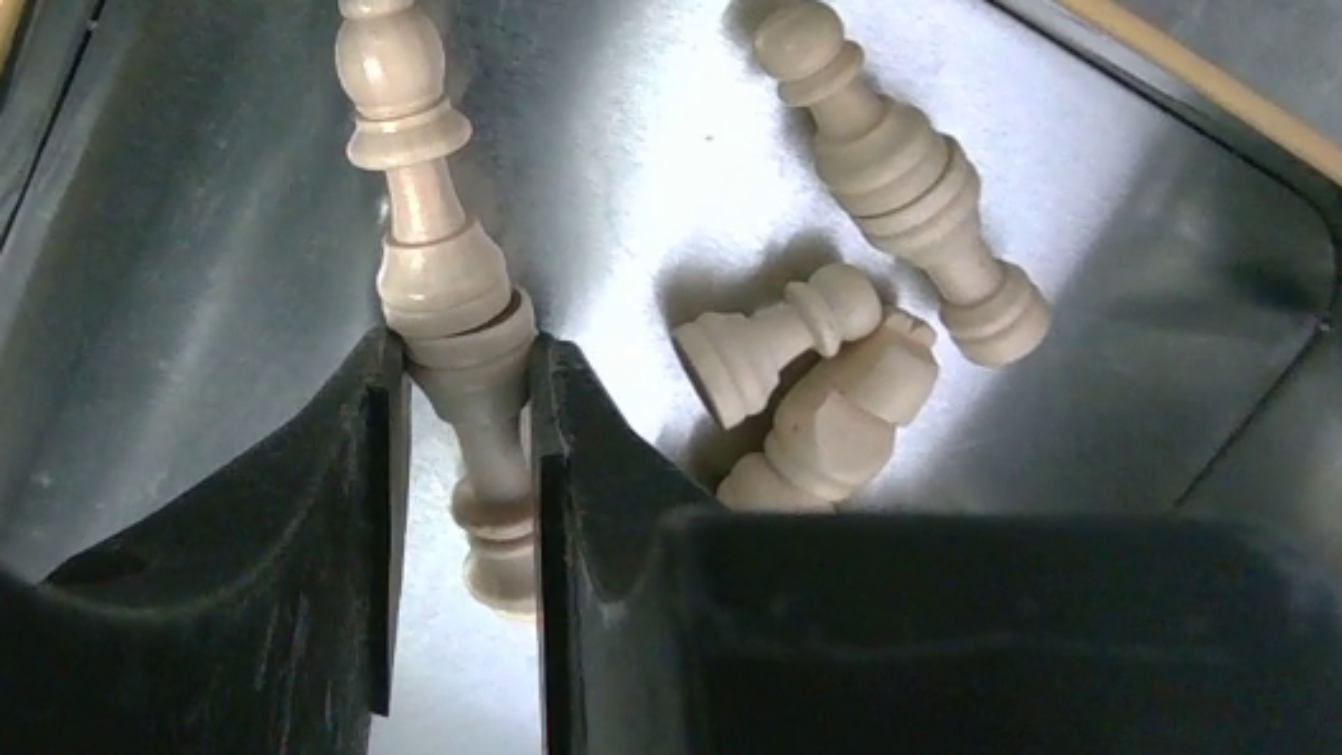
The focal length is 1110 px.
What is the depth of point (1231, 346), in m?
0.171
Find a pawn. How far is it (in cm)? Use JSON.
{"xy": [735, 349], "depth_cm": 15.0}
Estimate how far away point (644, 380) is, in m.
0.166
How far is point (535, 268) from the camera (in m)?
0.158
